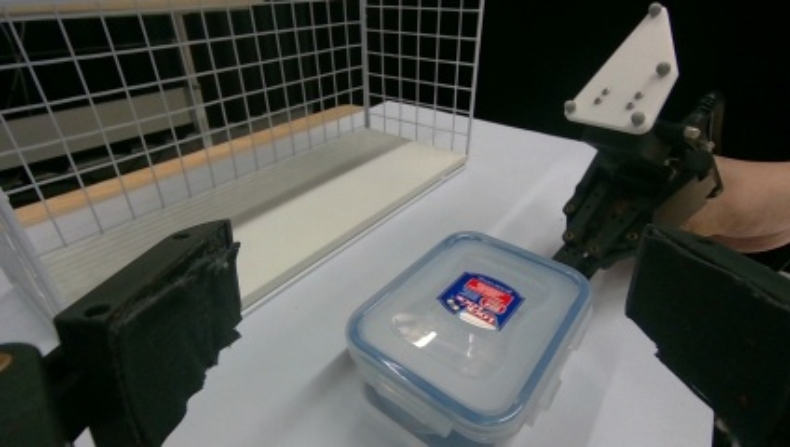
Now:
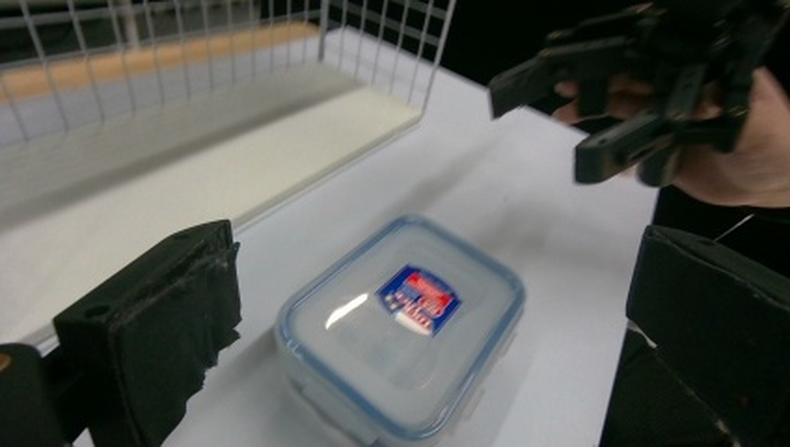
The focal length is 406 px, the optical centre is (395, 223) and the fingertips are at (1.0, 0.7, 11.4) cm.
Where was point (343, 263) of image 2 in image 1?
[403, 277]
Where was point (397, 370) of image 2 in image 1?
[467, 362]
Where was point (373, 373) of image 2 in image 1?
[443, 366]
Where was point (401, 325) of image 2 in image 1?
[466, 322]
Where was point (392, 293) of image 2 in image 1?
[453, 296]
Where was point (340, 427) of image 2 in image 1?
[415, 431]
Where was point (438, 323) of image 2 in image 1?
[503, 318]
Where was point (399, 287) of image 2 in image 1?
[460, 291]
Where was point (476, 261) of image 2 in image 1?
[533, 263]
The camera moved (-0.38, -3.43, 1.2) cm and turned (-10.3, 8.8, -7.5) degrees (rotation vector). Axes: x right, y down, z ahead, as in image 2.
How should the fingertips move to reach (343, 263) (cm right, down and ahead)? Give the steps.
In image 1: (403, 277)
Lens distortion: small
Without the rotation = (403, 277) rotated by (10.3, -8.8, 7.5) degrees = (338, 200)
Disparity in y = 200 - 263 = -63 px
Pixels from centre = 200 - 223 = -23 px
Depth = (focal length × move down - pixels from centre × move ahead) / disparity = (406 × (-3.43) - (-23) × 1.2) / (-63) = (-1392.58 - (-27.6)) / (-63) = -1364.98 / (-63) = 21.7 cm
Right of the camera = (x - centre x) × depth / focal length = (343 - 395) × 21.7 / 406 = -2.8 cm
Down from the camera = (y - centre y) × depth / focal length = (263 - 223) × 21.7 / 406 = 2.1 cm
Offset = (right, down, depth) - fingertips = (-2.8, 2.1, 21.7) - (1.0, 0.7, 11.4) = (-3.8, 1.4, 10.3) cm
Is that point where the fingertips would close? no
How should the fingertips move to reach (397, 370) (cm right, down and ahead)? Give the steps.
In image 1: (467, 362)
Lens distortion: small
Without the rotation = (467, 362) rotated by (10.3, -8.8, 7.5) degrees = (389, 287)
Disparity in y = 287 - 370 = -83 px
Pixels from centre = 287 - 223 = 64 px
Depth = (focal length × move down - pixels from centre × move ahead) / disparity = (406 × (-3.43) - 64 × 1.2) / (-83) = (-1392.58 - 76.8) / (-83) = -1469.38 / (-83) = 17.7 cm
Right of the camera = (x - centre x) × depth / focal length = (397 - 395) × 17.7 / 406 = 0.1 cm
Down from the camera = (y - centre y) × depth / focal length = (370 - 223) × 17.7 / 406 = 6.4 cm
Offset = (right, down, depth) - fingertips = (0.1, 6.4, 17.7) - (1.0, 0.7, 11.4) = (-0.9, 5.7, 6.3) cm
Is that point where the fingertips would close? no
